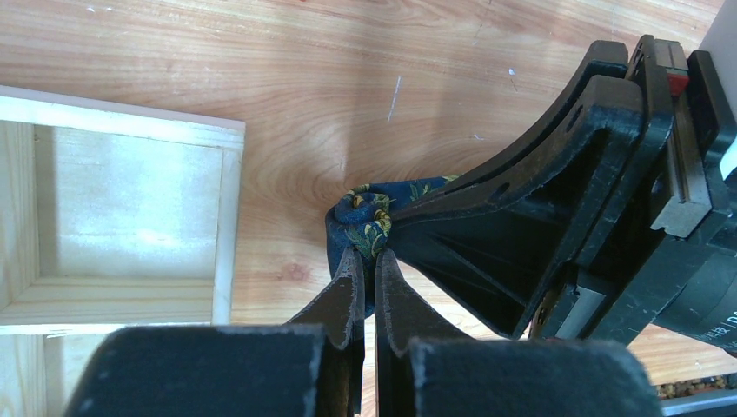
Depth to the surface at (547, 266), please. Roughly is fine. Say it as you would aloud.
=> twelve centimetres
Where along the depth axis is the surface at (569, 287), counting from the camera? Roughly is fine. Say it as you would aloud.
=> eleven centimetres
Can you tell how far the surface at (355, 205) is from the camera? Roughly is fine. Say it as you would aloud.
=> sixteen centimetres
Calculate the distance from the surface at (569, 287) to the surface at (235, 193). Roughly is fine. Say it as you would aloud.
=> eleven centimetres
